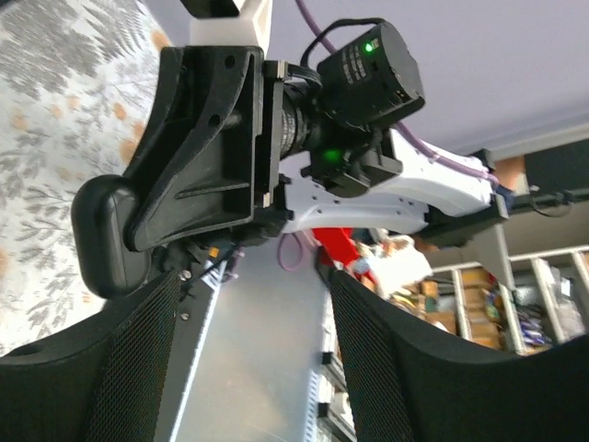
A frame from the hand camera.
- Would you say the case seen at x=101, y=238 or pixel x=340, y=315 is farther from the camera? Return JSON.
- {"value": "case seen at x=101, y=238"}
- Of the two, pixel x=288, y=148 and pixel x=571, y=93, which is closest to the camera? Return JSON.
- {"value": "pixel x=288, y=148"}
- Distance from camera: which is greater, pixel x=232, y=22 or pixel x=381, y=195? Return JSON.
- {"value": "pixel x=381, y=195"}
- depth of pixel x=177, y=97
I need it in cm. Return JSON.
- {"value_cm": 23.2}
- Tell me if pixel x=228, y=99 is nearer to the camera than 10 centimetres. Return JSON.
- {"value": false}
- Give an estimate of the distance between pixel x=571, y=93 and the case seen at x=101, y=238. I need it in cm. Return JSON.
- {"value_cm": 78.6}
